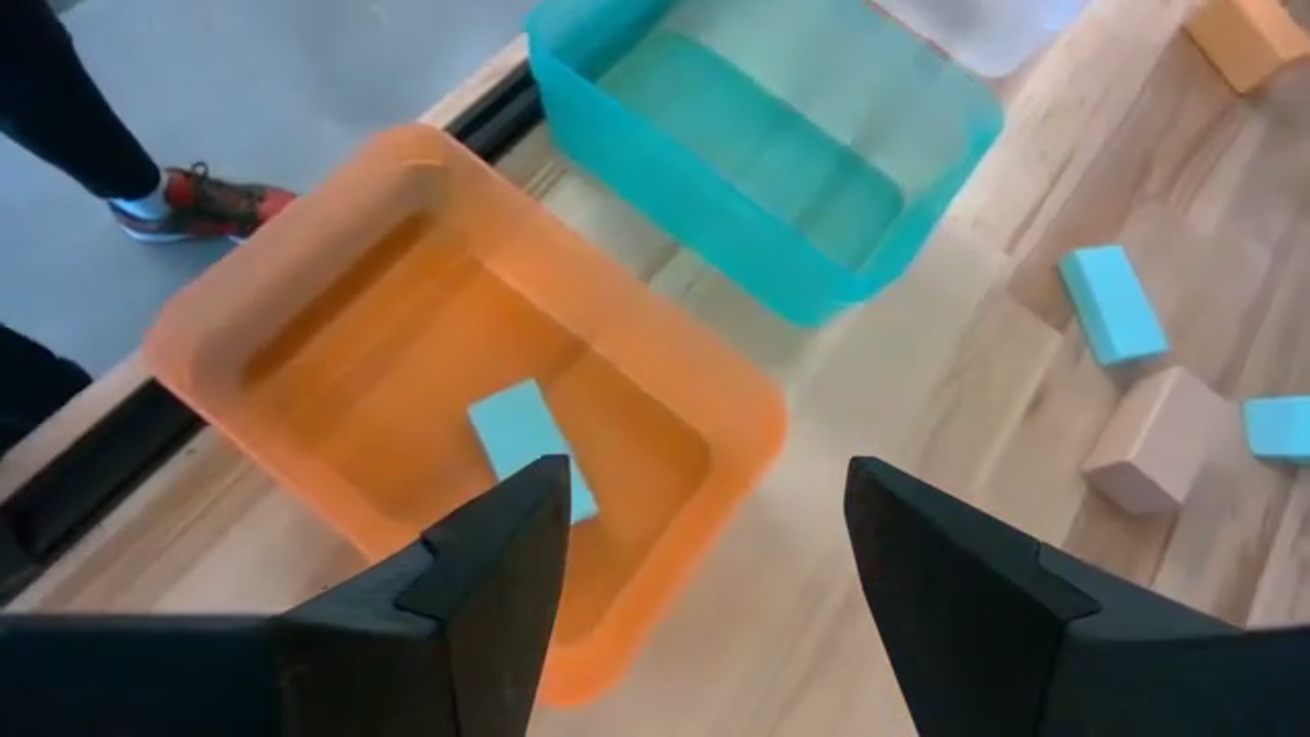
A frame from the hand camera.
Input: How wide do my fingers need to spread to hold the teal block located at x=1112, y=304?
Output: Roughly 3.4 centimeters
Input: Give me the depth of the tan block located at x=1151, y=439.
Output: Roughly 28.9 centimeters
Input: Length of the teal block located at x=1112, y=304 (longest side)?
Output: Roughly 6.2 centimeters
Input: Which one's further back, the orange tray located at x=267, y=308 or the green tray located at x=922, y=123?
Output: The green tray
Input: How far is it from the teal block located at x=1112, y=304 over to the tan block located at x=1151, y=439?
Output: Roughly 7.7 centimeters
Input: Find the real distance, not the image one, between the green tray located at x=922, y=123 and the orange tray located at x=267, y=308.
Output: Roughly 30.9 centimeters
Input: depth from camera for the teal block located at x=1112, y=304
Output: Roughly 33.0 centimeters
